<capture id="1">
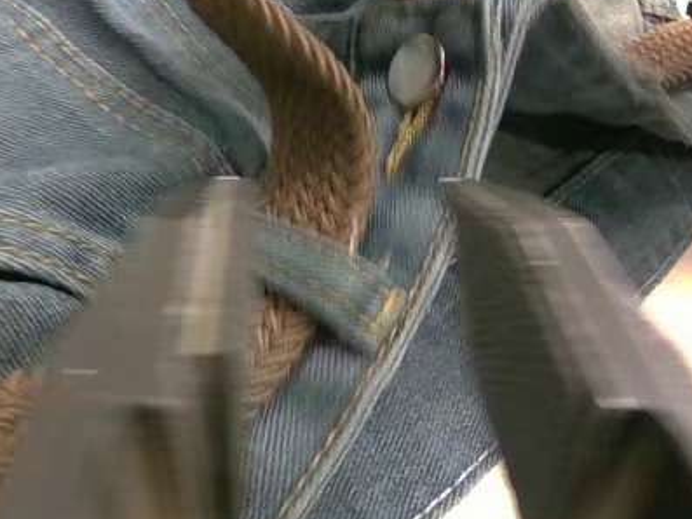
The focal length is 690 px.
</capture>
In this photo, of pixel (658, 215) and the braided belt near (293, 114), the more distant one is pixel (658, 215).
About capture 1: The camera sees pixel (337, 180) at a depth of 0.137 metres.
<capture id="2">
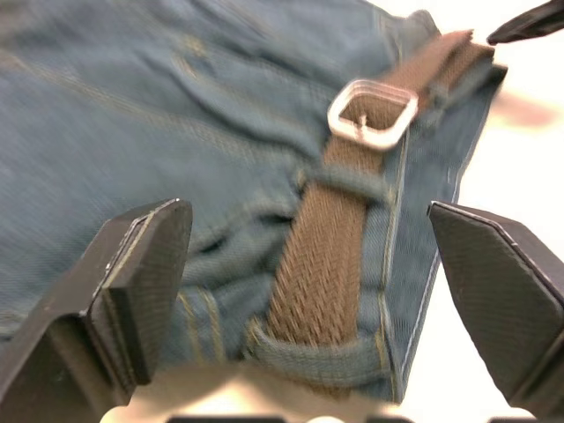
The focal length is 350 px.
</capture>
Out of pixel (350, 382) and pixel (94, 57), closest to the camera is pixel (350, 382).
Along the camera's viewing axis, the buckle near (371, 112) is 0.217 metres out.
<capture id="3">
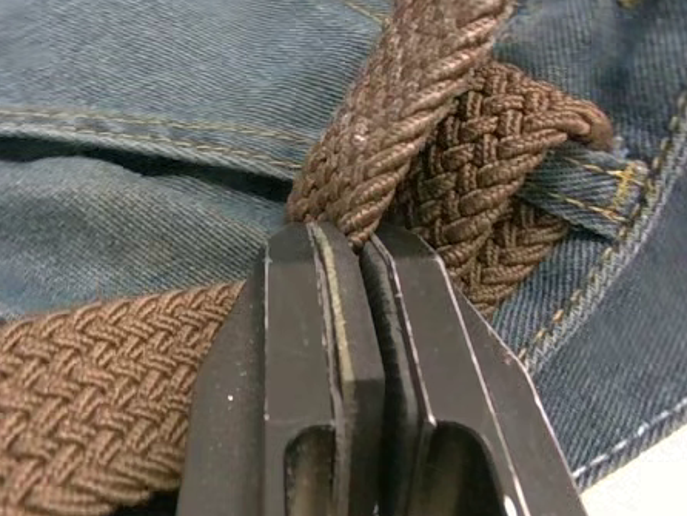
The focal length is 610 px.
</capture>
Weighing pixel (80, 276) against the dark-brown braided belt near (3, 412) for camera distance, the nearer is the dark-brown braided belt near (3, 412).
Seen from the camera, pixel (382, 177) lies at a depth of 0.083 metres.
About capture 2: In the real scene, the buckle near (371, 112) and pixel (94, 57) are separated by 0.194 metres, point to point.
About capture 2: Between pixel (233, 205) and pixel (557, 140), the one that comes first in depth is pixel (233, 205).
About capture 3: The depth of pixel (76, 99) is 0.124 metres.
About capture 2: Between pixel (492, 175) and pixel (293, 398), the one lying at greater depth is pixel (492, 175).
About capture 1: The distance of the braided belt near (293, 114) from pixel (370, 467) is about 0.072 metres.
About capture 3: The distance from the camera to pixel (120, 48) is 0.134 metres.
